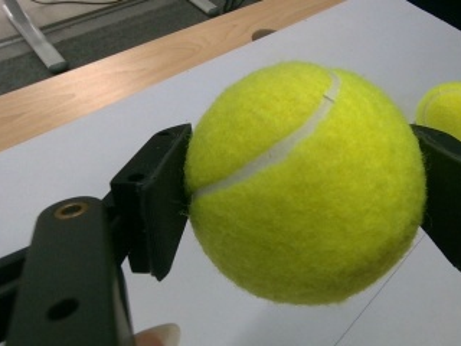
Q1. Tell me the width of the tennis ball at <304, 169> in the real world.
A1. about 6.6 cm

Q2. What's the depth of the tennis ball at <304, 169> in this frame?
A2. about 7.2 cm

